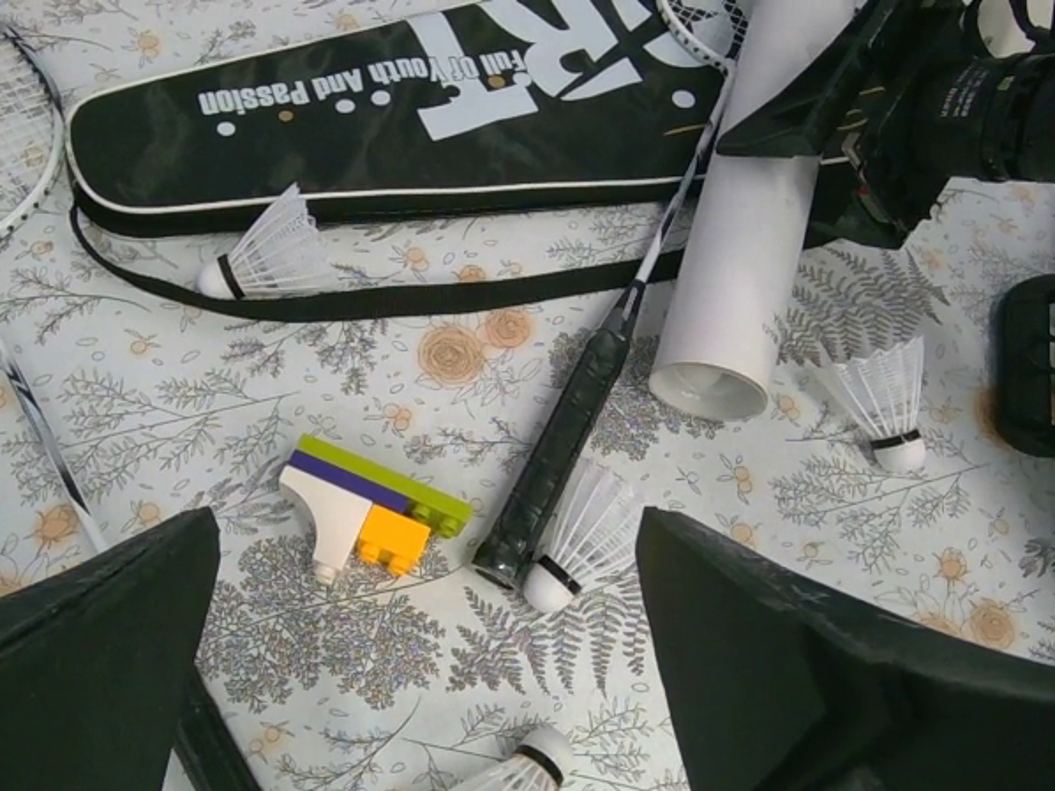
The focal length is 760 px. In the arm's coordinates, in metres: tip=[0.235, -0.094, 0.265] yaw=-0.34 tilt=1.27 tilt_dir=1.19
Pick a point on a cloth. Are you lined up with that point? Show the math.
Cloth: pixel (383, 678)
Spot straight below the gripper: (362, 660)
Error right in the picture: about 0.011 m
Error up in the picture: about -0.009 m
Picture right, in the arm's axes = (cos(yaw), sin(yaw)) = (cos(-0.34), sin(-0.34)) = (0.943, -0.333)
Picture up, in the arm's axes = (-sin(yaw), cos(yaw)) = (0.333, 0.943)
Move = error right * picture right + error up * picture up = 0.011 * (0.943, -0.333) + (-0.009) * (0.333, 0.943) = (0.007, -0.012) m
Goal = tip + move = (0.235, -0.094) + (0.007, -0.012) = (0.242, -0.106) m
Distance to move = sqrt(0.007^2 + (-0.012)^2) = 0.014 m
Lined up (within 0.02 m)? 0.014 < 0.02, so yes
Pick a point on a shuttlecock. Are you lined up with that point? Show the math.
Shuttlecock: pixel (274, 265)
Spot straight below the gripper: (362, 660)
Error right in the picture: about -0.059 m
Error up in the picture: about 0.205 m
Picture right, in the arm's axes = (cos(yaw), sin(yaw)) = (cos(-0.34), sin(-0.34)) = (0.943, -0.333)
Picture up, in the arm's axes = (-sin(yaw), cos(yaw)) = (0.333, 0.943)
Move = error right * picture right + error up * picture up = -0.059 * (0.943, -0.333) + 0.205 * (0.333, 0.943) = (0.013, 0.213) m
Goal = tip + move = (0.235, -0.094) + (0.013, 0.213) = (0.248, 0.119) m
Distance to move = sqrt(0.013^2 + 0.213^2) = 0.213 m
Lined up (within 0.02 m)? 0.213 >= 0.02, so no
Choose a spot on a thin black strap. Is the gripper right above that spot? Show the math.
Thin black strap: pixel (456, 299)
Spot straight below the gripper: (362, 660)
Error right in the picture: about 0.048 m
Error up in the picture: about 0.212 m
Picture right, in the arm's axes = (cos(yaw), sin(yaw)) = (cos(-0.34), sin(-0.34)) = (0.943, -0.333)
Picture up, in the arm's axes = (-sin(yaw), cos(yaw)) = (0.333, 0.943)
Move = error right * picture right + error up * picture up = 0.048 * (0.943, -0.333) + 0.212 * (0.333, 0.943) = (0.116, 0.184) m
Goal = tip + move = (0.235, -0.094) + (0.116, 0.184) = (0.351, 0.090) m
Distance to move = sqrt(0.116^2 + 0.184^2) = 0.218 m
Lined up (within 0.02 m)? 0.218 >= 0.02, so no
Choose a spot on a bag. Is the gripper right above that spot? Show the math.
Bag: pixel (501, 105)
Spot straight below the gripper: (362, 660)
Error right in the picture: about 0.079 m
Error up in the picture: about 0.361 m
Picture right, in the arm's axes = (cos(yaw), sin(yaw)) = (cos(-0.34), sin(-0.34)) = (0.943, -0.333)
Picture up, in the arm's axes = (-sin(yaw), cos(yaw)) = (0.333, 0.943)
Move = error right * picture right + error up * picture up = 0.079 * (0.943, -0.333) + 0.361 * (0.333, 0.943) = (0.195, 0.314) m
Goal = tip + move = (0.235, -0.094) + (0.195, 0.314) = (0.430, 0.220) m
Distance to move = sqrt(0.195^2 + 0.314^2) = 0.370 m
Lined up (within 0.02 m)? 0.370 >= 0.02, so no
